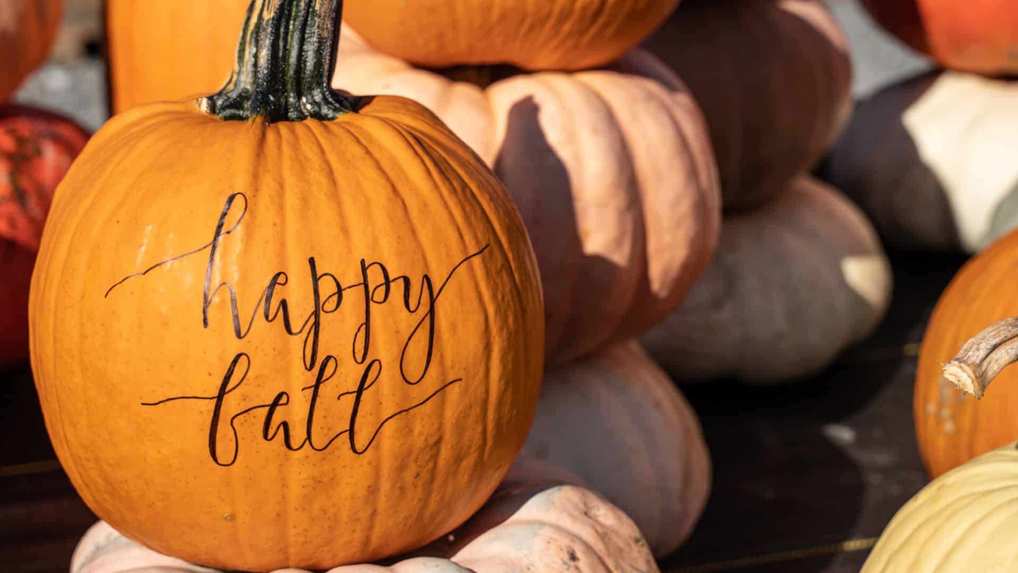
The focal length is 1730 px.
<question>camera to the pale white pumpkin at pixel [780, 292] distance pls</question>
<answer>About 1.38m.</answer>
